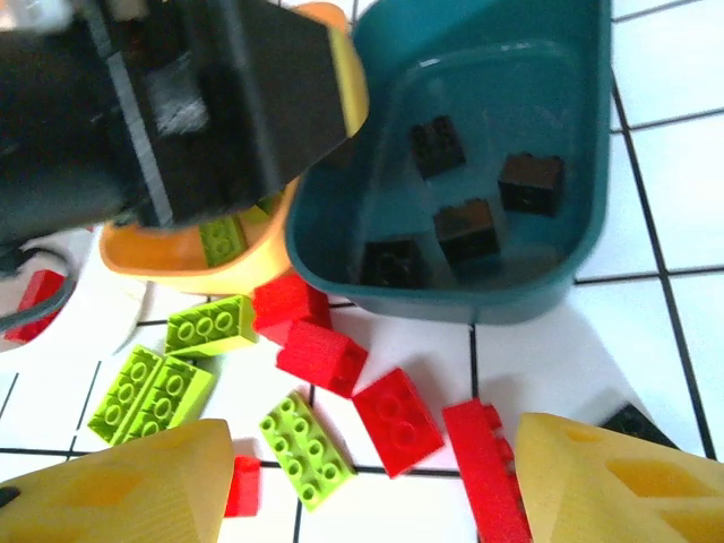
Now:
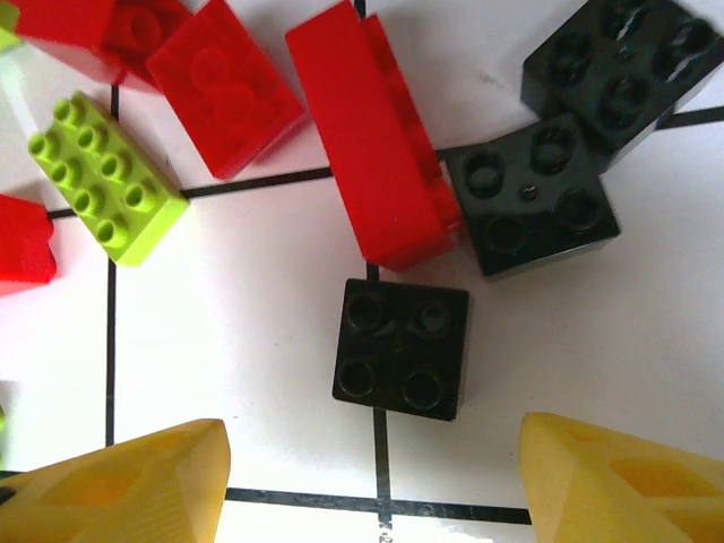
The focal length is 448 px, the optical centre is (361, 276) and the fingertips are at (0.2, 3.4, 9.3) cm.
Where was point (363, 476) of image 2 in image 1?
out of view
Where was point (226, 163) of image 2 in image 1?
[399, 472]
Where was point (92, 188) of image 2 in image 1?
[298, 458]
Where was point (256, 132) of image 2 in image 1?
[417, 456]
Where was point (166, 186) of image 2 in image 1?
[346, 463]
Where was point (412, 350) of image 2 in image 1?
out of view
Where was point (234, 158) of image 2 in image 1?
[404, 470]
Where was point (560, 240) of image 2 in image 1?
out of view
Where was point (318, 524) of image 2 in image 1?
out of view
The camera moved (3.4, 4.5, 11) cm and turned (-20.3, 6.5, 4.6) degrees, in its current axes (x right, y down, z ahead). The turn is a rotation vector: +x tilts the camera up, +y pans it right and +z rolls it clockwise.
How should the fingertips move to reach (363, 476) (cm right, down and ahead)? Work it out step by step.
Match in image 1: out of view, so can't triangulate
Depth ≈ 12.8 cm
Right of the camera = (x − centre x) × depth ÷ focal length = (363 − 361) × 12.8 ÷ 448 = 0.1 cm
Down from the camera = (y − centre y) × depth ÷ focal length = (476 − 276) × 12.8 ÷ 448 = 5.7 cm
From the fingertips = (right, down, depth) − fingertips = (0.1, 5.7, 12.8) − (0.2, 3.4, 9.3) = (-0.1, 2.3, 3.5) cm
If I closed now, would that point be between the fingertips? no
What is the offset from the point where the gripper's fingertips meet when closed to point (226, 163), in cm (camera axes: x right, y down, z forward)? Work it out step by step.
Match in image 1: (399, 472)
Lens distortion: small
Without the rotation = (399, 472) rotated by (20.3, -6.5, -4.6) degrees = (355, 300)
Shift in y = 300 − 163 = 137 px
Pixels from centre = 300 − 276 = 24 px
Depth = (focal length × move down − pixels from centre × move ahead) ÷ shift = (448 × 4.5 − 24 × 11) ÷ 137 = (2016 − 264) ÷ 137 = 1752 ÷ 137 = 12.8 cm
Right of the camera = (x − centre x) × depth ÷ focal length = (226 − 361) × 12.8 ÷ 448 = -3.9 cm
Down from the camera = (y − centre y) × depth ÷ focal length = (163 − 276) × 12.8 ÷ 448 = -3.2 cm
From the fingertips = (right, down, depth) − fingertips = (-3.9, -3.2, 12.8) − (0.2, 3.4, 9.3) = (-4.1, -6.6, 3.5) cm
If I closed now, would that point be between the fingertips? no
